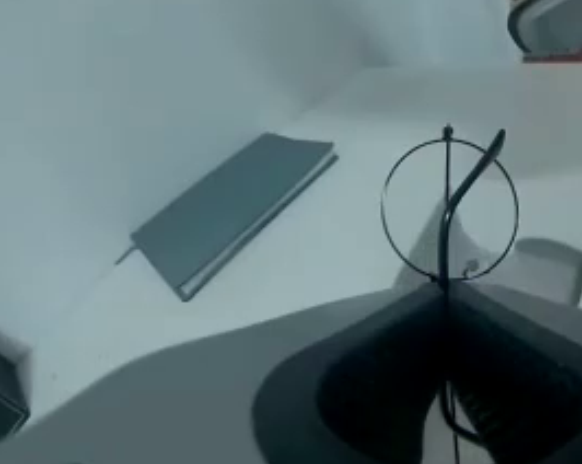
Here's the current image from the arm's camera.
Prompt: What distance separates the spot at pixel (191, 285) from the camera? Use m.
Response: ~0.347 m

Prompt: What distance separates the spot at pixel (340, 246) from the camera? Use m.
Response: ~0.304 m

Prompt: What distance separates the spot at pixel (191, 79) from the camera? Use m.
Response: ~0.435 m

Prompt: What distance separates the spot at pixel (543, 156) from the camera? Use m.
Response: ~0.245 m

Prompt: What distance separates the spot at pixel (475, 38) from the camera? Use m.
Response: ~0.646 m

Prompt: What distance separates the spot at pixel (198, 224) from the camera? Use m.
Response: ~0.405 m

